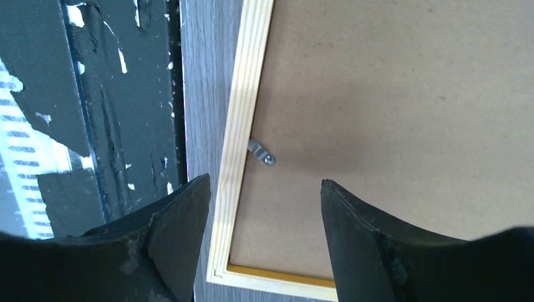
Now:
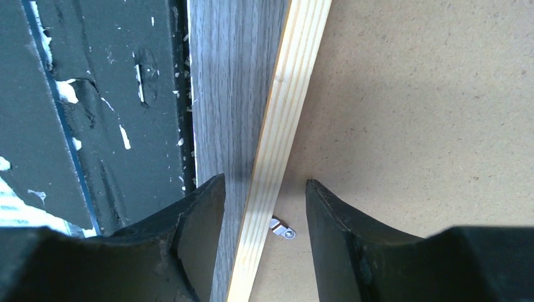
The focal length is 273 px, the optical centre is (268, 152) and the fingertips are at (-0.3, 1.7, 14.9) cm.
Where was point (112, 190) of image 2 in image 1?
[109, 118]
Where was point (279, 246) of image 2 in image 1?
[260, 175]
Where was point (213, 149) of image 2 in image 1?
[199, 74]
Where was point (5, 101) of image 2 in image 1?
[24, 22]
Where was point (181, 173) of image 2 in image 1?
[171, 98]
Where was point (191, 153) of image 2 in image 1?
[180, 78]
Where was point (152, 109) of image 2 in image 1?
[146, 33]
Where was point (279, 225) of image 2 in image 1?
[259, 147]
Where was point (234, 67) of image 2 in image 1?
out of view
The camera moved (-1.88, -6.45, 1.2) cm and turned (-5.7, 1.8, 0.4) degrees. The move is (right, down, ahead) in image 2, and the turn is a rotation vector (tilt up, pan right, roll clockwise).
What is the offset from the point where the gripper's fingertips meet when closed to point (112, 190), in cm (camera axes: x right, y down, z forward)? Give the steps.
Same point in image 1: (109, 118)
Lens distortion: small
With the camera's turn undone = (109, 118) rotated by (5.7, -1.8, -0.4) degrees = (94, 90)
Parallax in y = 90 - 190 = -100 px
Pixels from centre = 90 - 152 = -62 px
Depth = (focal length * move down - pixels from centre * move ahead) / parallax = (273 * (-6.45) - (-62) * 1.2) / (-100) = (-1760.85 - (-74.4)) / (-100) = -1686.45 / (-100) = 16.9 cm
Right of the camera: about -9.8 cm
Down from the camera: about 2.4 cm
Offset = (right, down, depth) - fingertips = (-9.8, 2.4, 16.9) - (-0.3, 1.7, 14.9) = (-9.5, 0.7, 2.0) cm
Between the fingers? no
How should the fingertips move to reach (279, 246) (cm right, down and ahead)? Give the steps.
Same point in image 1: (260, 175)
Lens distortion: small
With the camera's turn undone = (260, 175) rotated by (5.7, -1.8, -0.4) degrees = (252, 148)
Parallax in y = 148 - 246 = -98 px
Pixels from centre = 148 - 152 = -4 px
Depth = (focal length * move down - pixels from centre * move ahead) / parallax = (273 * (-6.45) - (-4) * 1.2) / (-98) = (-1760.85 - (-4.8)) / (-98) = -1756.05 / (-98) = 17.9 cm
Right of the camera = (x - centre x) * depth / focal length = (279 - 268) * 17.9 / 273 = 0.7 cm
Down from the camera = (y - centre y) * depth / focal length = (246 - 152) * 17.9 / 273 = 6.2 cm
Offset = (right, down, depth) - fingertips = (0.7, 6.2, 17.9) - (-0.3, 1.7, 14.9) = (1.0, 4.5, 3.0) cm
Between the fingers? no
